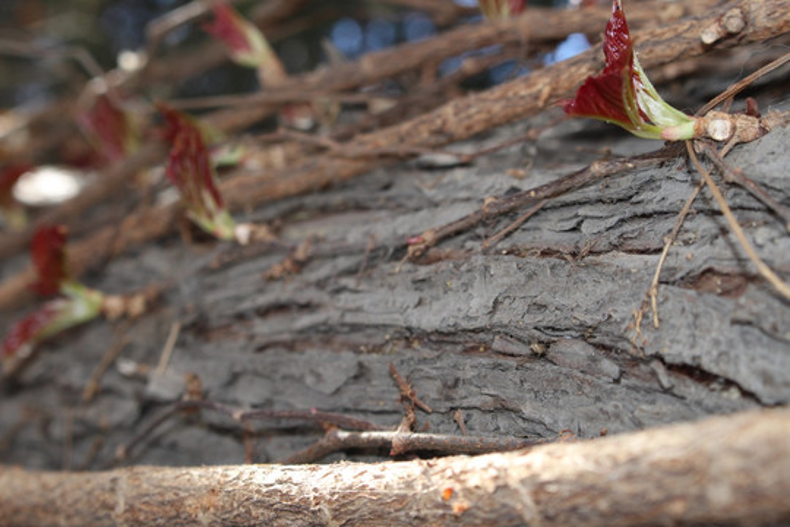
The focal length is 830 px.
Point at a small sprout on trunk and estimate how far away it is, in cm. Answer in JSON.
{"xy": [195, 174], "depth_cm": 19.5}
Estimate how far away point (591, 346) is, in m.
0.148
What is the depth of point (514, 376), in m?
0.155
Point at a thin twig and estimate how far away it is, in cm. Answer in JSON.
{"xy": [536, 195], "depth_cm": 16.3}
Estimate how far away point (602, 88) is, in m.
0.146
